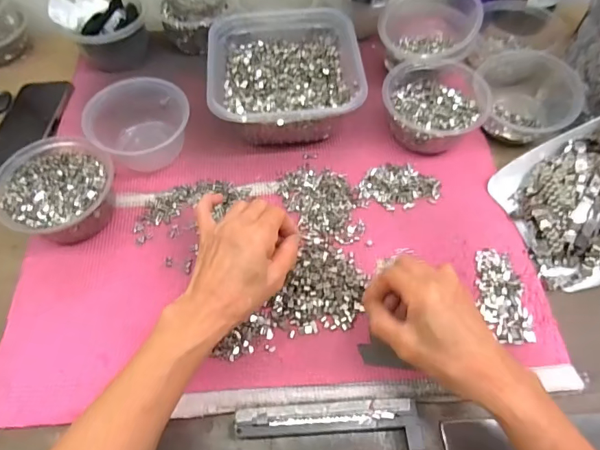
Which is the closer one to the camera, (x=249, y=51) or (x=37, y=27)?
(x=249, y=51)

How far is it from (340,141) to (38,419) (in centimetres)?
41.8

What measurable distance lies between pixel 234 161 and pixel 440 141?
23.8cm

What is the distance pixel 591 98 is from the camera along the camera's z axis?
483mm

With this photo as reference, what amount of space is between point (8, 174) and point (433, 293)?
42.4 cm

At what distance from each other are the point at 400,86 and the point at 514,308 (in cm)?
28.1

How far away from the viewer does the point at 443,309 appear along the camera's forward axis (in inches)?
12.08

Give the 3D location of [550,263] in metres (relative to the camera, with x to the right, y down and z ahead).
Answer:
(0.256, 0.039, 0.438)

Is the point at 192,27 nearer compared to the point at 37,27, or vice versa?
the point at 192,27

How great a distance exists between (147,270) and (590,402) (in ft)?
1.415

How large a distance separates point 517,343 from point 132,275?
0.379 meters

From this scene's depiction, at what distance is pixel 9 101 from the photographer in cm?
56.6

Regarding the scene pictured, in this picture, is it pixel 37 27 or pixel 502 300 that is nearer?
pixel 502 300

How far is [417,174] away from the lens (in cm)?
47.7

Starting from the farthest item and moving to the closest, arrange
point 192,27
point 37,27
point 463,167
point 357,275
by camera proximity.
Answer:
point 37,27, point 192,27, point 463,167, point 357,275

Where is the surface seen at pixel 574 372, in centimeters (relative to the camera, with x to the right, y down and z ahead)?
(24.3, 13.0, 37.8)

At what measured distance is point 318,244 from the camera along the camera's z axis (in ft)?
1.447

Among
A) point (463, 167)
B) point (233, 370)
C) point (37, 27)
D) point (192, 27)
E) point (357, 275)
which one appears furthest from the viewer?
point (37, 27)

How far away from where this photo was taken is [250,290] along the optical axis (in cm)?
34.1

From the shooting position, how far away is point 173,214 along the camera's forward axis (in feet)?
1.521

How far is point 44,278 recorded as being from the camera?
42.6cm

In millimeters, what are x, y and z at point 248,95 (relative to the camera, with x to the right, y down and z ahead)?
(-62, -155, 508)

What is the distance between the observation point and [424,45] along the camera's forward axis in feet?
1.838
